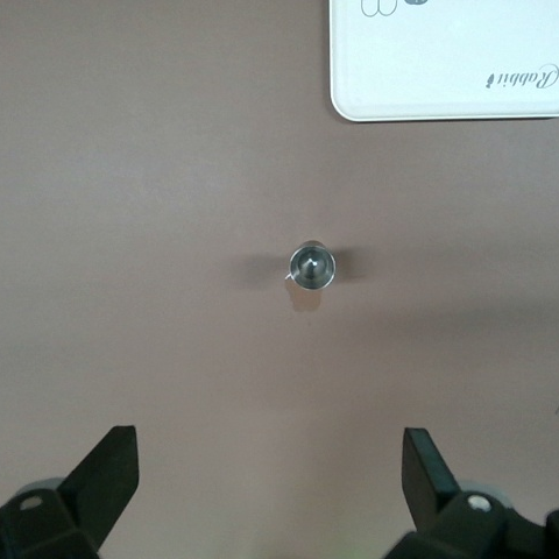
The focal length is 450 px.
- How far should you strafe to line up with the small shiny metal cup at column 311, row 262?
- right: 2.4 cm
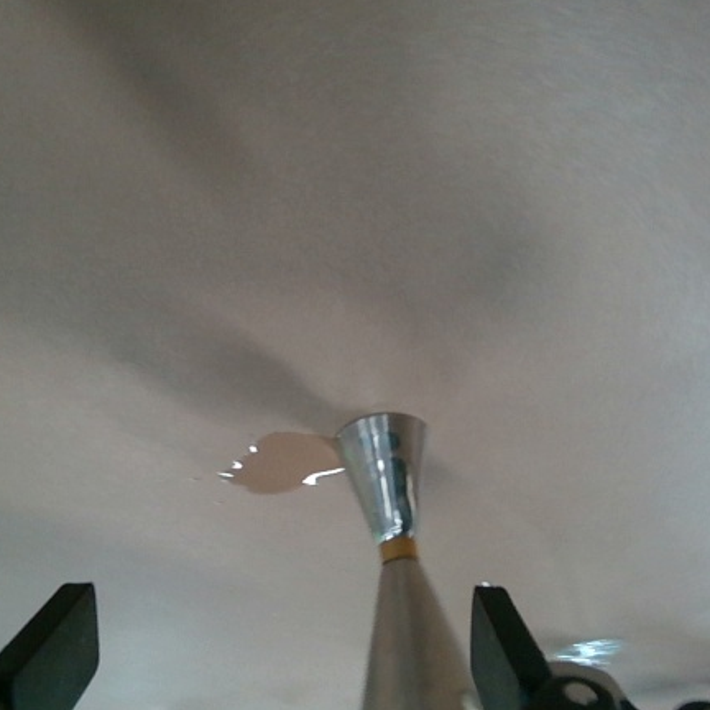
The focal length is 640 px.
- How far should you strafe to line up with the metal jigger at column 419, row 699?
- right: 4.0 cm
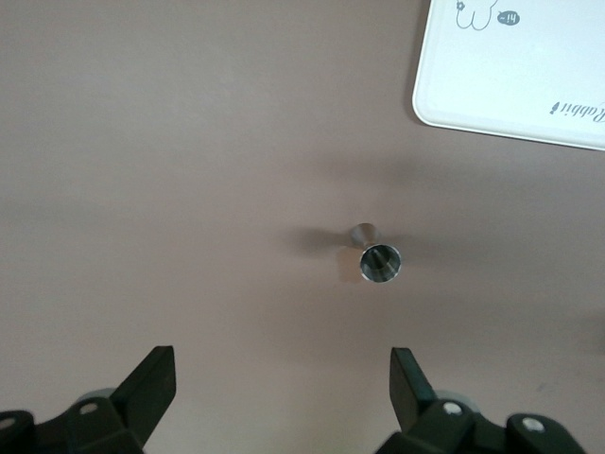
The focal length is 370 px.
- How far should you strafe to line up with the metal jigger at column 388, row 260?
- right: 10.6 cm
